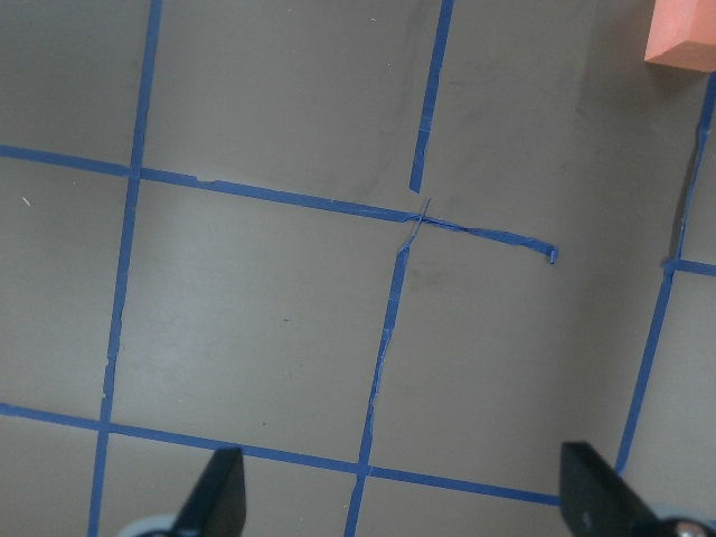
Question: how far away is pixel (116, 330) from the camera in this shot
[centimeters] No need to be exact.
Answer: 47 cm.

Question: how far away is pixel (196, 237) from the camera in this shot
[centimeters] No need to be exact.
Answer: 46 cm.

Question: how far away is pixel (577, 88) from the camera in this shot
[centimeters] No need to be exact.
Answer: 44 cm.

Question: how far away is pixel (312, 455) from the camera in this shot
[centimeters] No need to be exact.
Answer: 48 cm.

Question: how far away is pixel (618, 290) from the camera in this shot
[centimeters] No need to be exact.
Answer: 46 cm.

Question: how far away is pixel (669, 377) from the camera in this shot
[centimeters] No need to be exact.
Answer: 47 cm.

